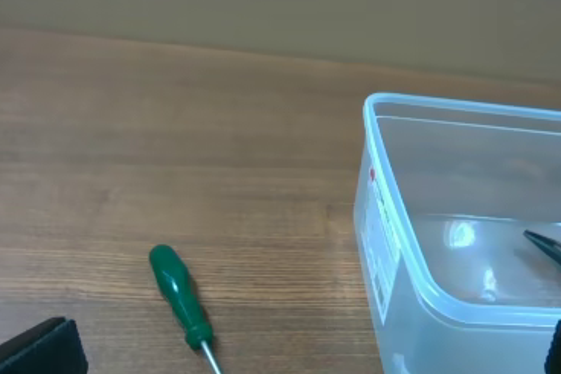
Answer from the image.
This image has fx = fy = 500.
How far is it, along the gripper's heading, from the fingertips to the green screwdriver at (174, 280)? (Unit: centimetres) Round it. 16
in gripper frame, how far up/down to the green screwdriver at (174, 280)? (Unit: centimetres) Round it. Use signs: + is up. -11
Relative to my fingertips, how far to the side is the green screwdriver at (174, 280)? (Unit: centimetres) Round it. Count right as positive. -8
